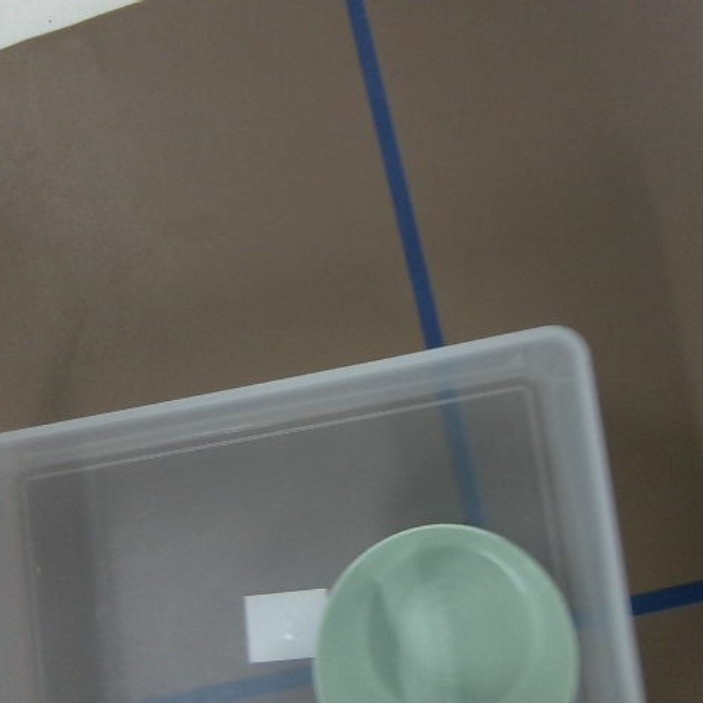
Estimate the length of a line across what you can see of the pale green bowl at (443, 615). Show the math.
Actual size: about 12.4 cm
Edges: (325, 613), (568, 613)
Apparent size = 568 - 325 = 243 px
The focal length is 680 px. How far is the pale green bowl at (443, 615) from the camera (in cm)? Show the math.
Distance = focal length * actual size / apparent size = 680 * 12.4 / 243 = 34.7 cm
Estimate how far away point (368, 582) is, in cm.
36.2
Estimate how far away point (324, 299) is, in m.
0.404
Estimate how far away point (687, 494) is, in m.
0.375
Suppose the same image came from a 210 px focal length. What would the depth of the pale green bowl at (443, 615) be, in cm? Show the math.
Distance = focal length * actual size / apparent size = 210 * 12.4 / 243 = 10.7 cm
